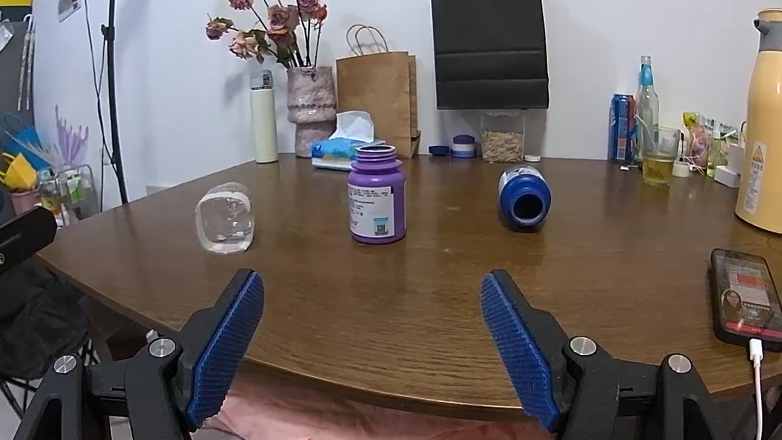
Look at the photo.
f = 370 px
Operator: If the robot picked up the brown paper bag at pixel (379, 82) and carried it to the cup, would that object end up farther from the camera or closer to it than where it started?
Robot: Closer.
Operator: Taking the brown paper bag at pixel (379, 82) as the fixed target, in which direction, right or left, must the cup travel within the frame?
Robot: Left.
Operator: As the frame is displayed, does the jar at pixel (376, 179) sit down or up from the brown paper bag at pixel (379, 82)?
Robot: Down.
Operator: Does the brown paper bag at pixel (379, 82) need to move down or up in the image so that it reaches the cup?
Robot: Down.
